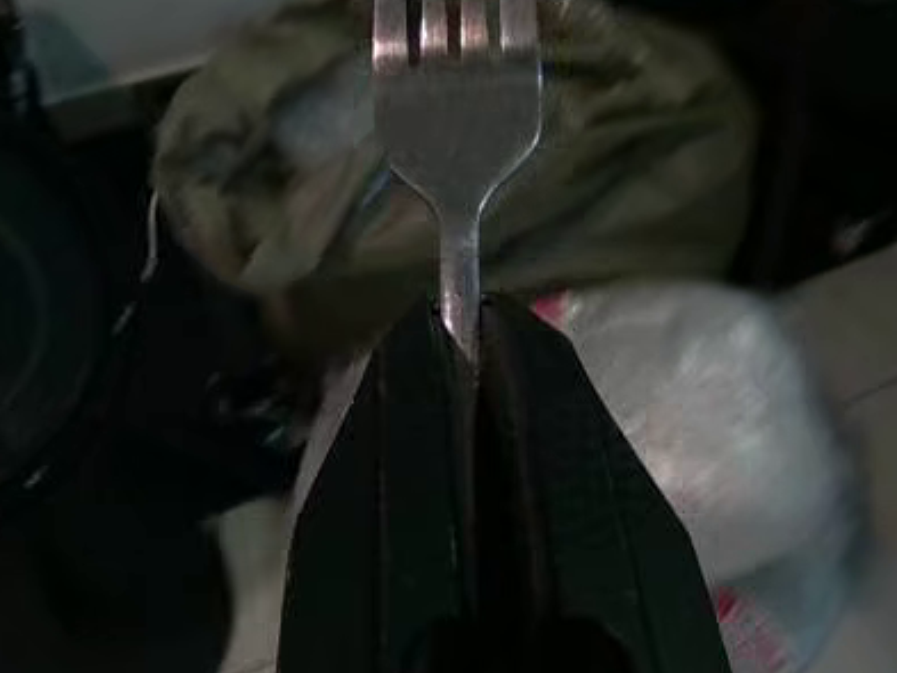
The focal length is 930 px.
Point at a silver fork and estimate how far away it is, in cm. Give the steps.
Position in the image: (457, 85)
Endpoints: (375, 88), (539, 88)
Size in pixels = 539 - 375 = 164 px
Physical size ≈ 2.2 cm
Depth = focal length · physical size / size in pixels = 930 · 2.2 / 164 = 12.5 cm
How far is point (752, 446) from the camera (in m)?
0.757
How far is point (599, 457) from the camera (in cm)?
7.8
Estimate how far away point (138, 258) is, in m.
0.778
